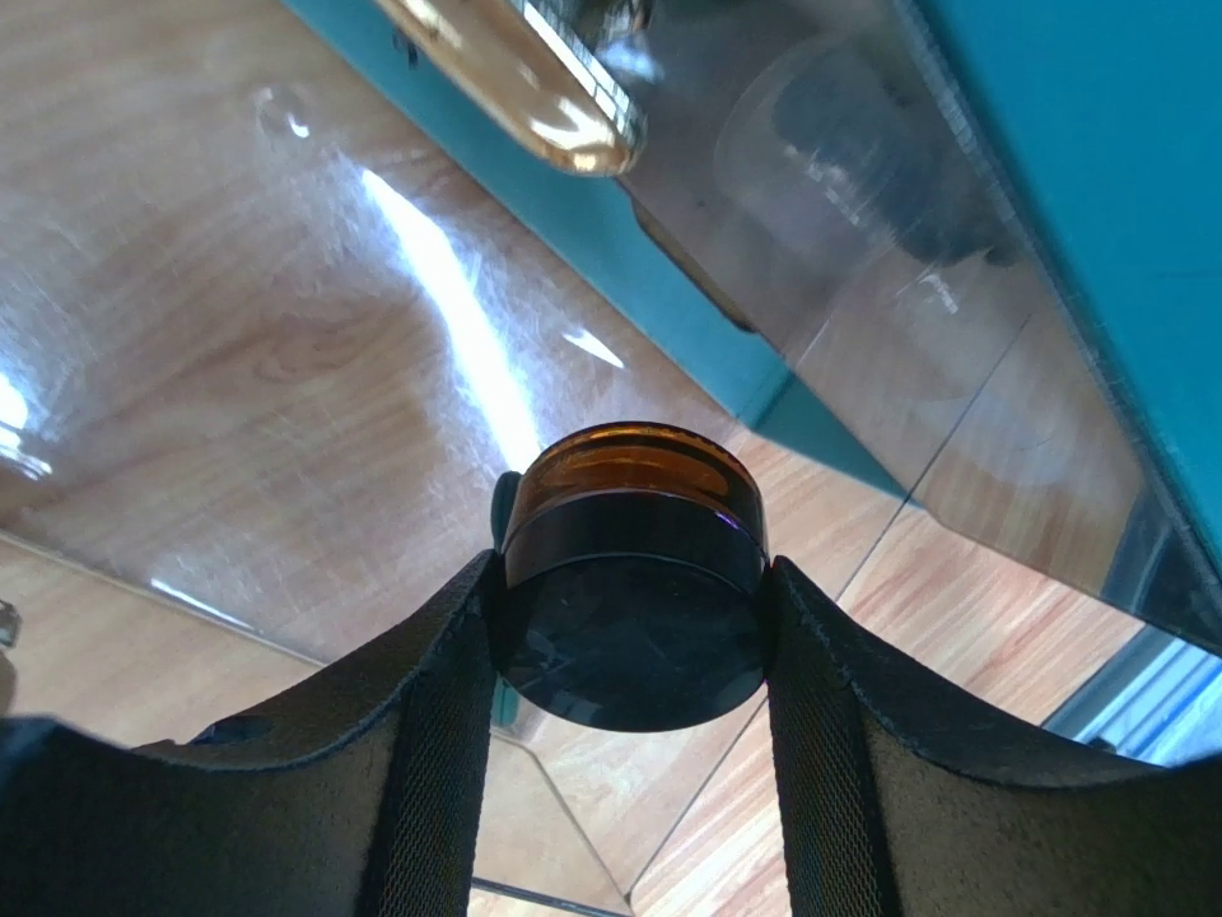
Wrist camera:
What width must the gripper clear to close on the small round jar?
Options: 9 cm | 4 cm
4 cm
